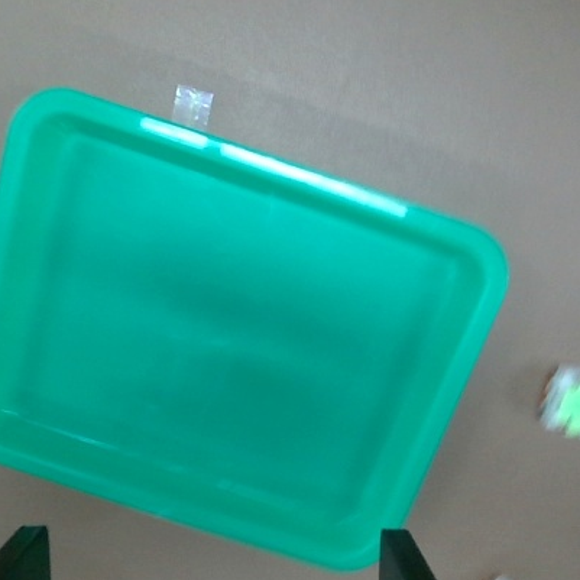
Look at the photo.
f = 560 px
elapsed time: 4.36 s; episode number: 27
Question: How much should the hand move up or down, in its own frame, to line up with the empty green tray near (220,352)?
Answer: Up 0.023 m

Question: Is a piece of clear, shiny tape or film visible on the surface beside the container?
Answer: Yes, there is a small shiny piece by its upper edge.

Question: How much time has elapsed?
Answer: 4.36 s

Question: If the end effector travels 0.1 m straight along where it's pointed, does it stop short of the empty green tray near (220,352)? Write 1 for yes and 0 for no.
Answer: 1

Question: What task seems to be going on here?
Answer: The gripper may be about to put something in the tray or move it, but no clear action is visible.

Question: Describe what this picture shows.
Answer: An empty green rectangular tray sits on a plain greyish-brown surface, with dark gripper tips at the bottom edge and a blurry white and bright green object partly in view at the right.

